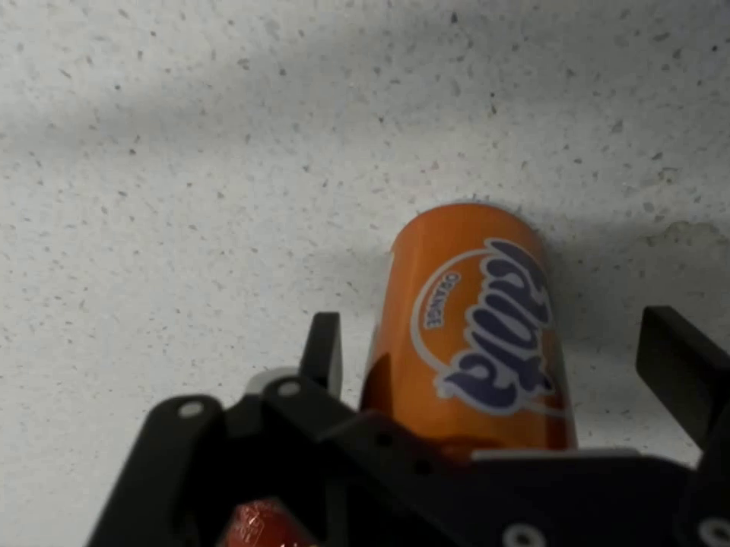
Pixel x=595, y=96 or pixel x=114, y=270: which one is farther away from the camera?
Answer: Pixel x=114, y=270.
Quick one: depth of pixel x=105, y=438?
Answer: 31.8 cm.
For this image, determine the depth of pixel x=166, y=259.
Answer: 22.2 cm.
Judge whether pixel x=423, y=476 lies more than 6 cm away from the camera. Return a boolean.
Answer: True
Can you tell if pixel x=508, y=257 is closer to the camera than pixel x=365, y=257? Return a boolean.
Answer: True
Checking: how far is pixel x=105, y=438 from pixel x=166, y=259?
Answer: 15.3 cm.
